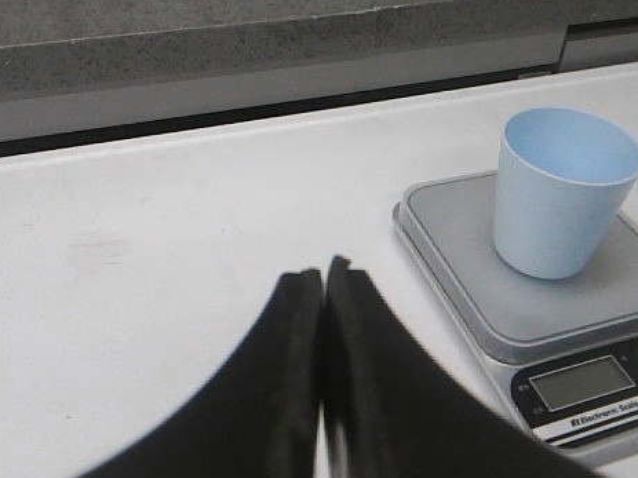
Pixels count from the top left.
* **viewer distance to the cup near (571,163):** 16.5 inches.
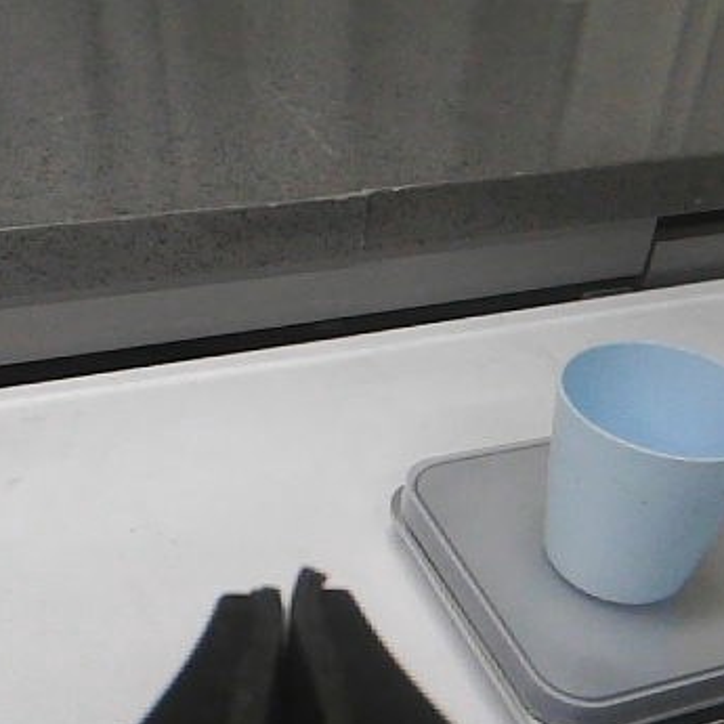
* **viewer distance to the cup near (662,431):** 16.5 inches.
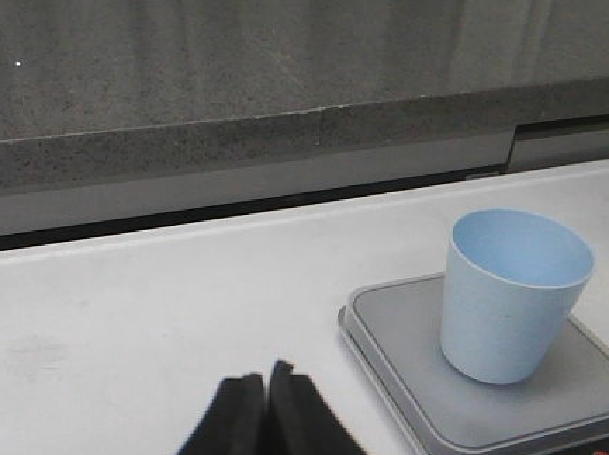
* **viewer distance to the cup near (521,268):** 16.5 inches.
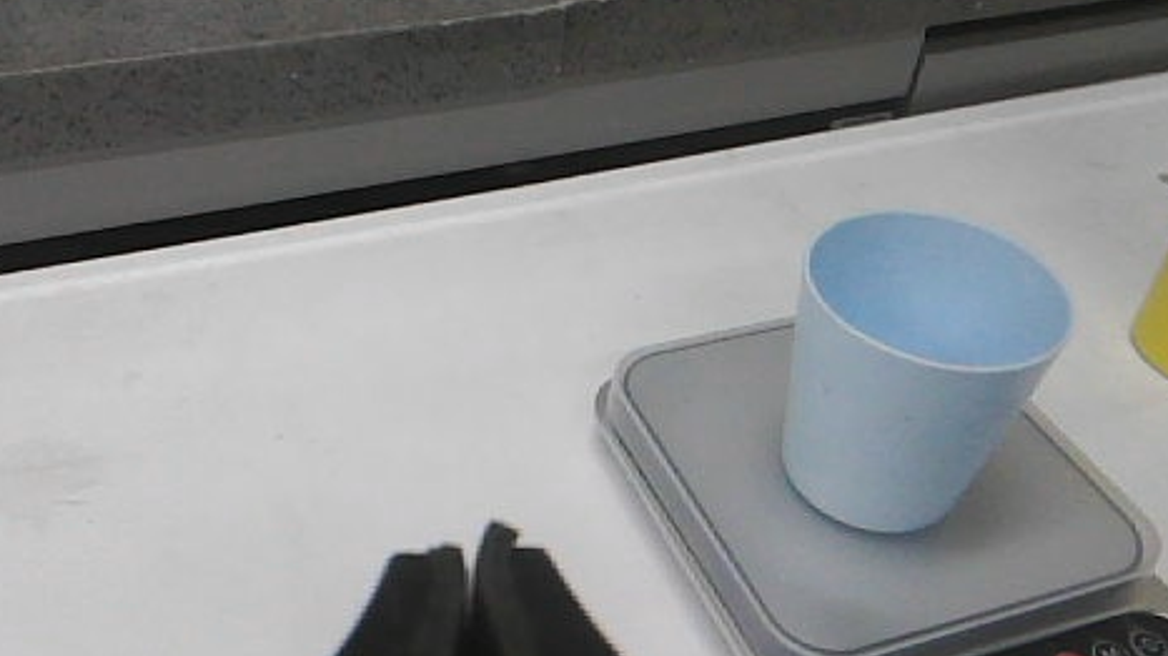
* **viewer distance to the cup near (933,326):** 15.9 inches.
